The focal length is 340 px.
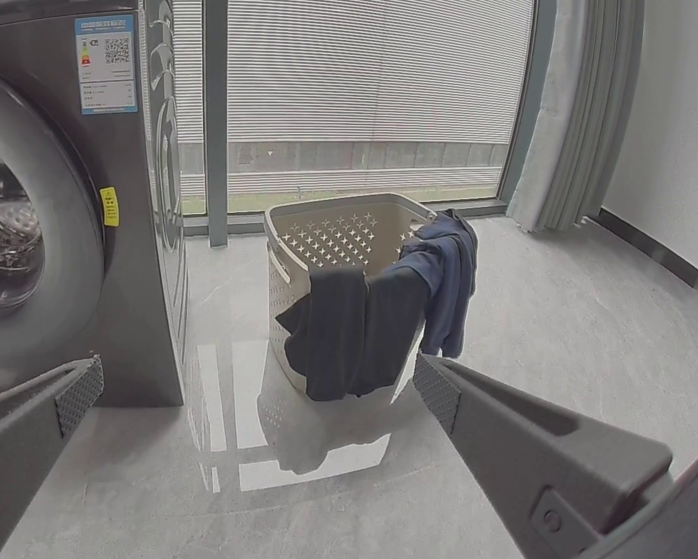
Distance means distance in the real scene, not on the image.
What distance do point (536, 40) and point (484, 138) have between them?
0.546 m

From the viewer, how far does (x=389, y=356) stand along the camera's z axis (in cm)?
67.4

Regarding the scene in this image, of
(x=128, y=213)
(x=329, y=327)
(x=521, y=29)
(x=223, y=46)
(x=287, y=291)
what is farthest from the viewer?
(x=521, y=29)

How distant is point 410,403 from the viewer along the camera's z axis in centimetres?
78.2

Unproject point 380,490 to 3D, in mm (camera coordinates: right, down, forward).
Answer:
(75, 392, 614)

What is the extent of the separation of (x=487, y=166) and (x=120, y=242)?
1704 millimetres

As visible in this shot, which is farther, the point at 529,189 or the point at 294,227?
the point at 529,189

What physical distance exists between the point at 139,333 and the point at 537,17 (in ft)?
6.366

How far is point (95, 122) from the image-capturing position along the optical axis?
0.877 feet

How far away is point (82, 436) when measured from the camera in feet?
1.698

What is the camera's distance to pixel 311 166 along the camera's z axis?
1.253 metres

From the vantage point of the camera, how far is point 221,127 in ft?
2.874

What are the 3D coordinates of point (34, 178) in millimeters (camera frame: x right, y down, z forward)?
(-342, -95, 251)

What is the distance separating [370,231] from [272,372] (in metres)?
0.419

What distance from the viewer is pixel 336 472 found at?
0.627m

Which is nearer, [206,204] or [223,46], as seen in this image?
[223,46]

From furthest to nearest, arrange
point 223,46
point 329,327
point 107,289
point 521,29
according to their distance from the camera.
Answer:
point 521,29 → point 223,46 → point 329,327 → point 107,289

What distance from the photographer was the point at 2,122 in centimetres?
19.6

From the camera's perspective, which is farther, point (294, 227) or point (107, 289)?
point (294, 227)

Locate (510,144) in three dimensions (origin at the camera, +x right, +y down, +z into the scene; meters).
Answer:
(0.863, -0.637, 1.620)

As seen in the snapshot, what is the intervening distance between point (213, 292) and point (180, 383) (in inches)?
15.52

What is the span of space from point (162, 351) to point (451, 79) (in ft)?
4.710

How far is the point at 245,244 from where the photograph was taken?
117.2 centimetres
